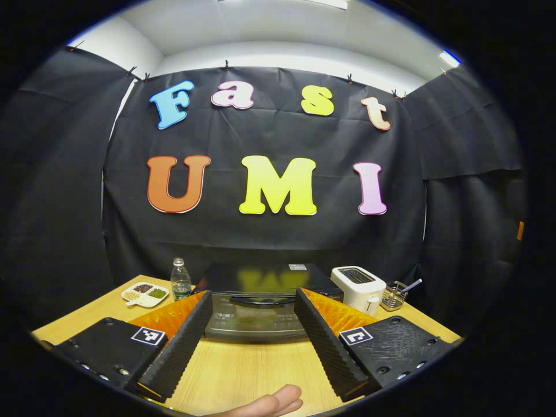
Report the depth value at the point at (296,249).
~76.0 cm
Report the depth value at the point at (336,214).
~79.1 cm
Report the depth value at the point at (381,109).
~83.6 cm
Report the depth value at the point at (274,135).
~79.6 cm
